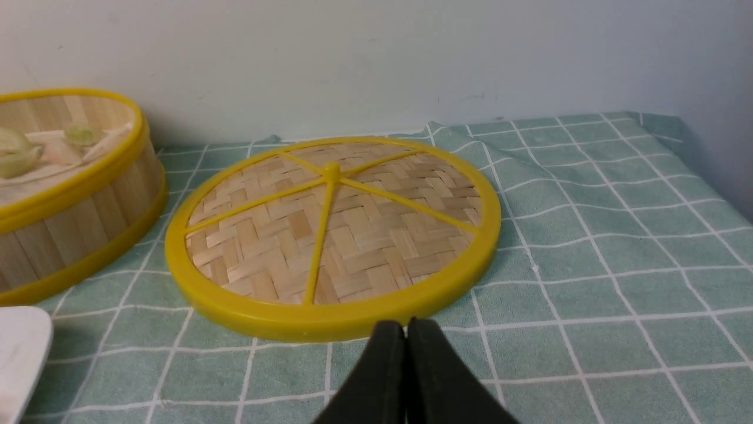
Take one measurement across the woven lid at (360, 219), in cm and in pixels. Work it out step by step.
Physical size ≈ 22.6 cm
Endpoints: (182, 234), (483, 209)
Size in pixels = √((483 - 182)² + (234 - 209)²) = 302 px
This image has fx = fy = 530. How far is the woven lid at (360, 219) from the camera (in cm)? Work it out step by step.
Depth = focal length × physical size / size in pixels = 530 × 22.6 / 302 = 39.7 cm
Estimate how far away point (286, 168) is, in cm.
45.2
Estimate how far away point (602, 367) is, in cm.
29.4
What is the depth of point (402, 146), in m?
0.489
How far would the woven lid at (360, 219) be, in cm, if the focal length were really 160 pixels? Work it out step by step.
Depth = focal length × physical size / size in pixels = 160 × 22.6 / 302 = 12.0 cm
